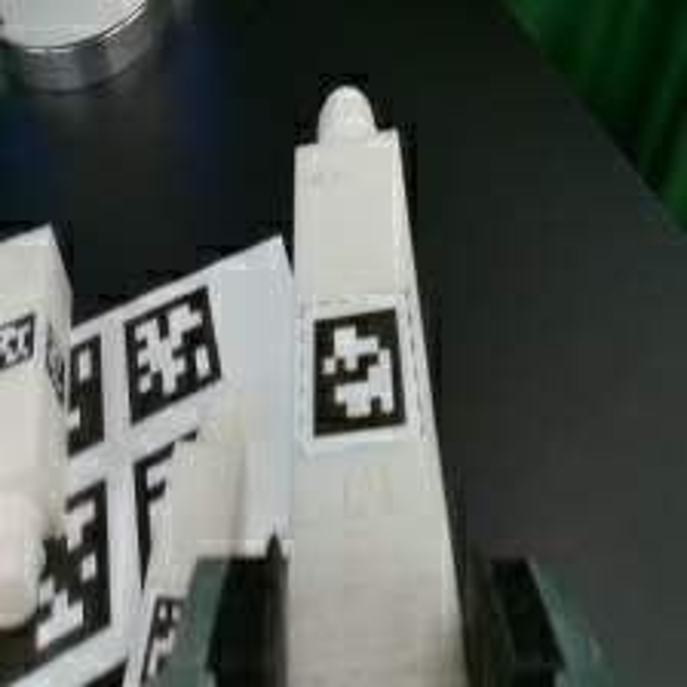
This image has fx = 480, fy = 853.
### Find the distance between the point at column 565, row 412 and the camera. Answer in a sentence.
That's 0.250 metres.

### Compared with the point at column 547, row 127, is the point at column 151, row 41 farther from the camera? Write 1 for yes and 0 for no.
1

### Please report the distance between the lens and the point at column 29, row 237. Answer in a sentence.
The point at column 29, row 237 sits about 0.271 metres away.

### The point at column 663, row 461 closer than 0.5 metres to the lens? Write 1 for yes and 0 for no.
1

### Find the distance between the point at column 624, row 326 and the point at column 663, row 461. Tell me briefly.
Estimated: 0.053 metres.

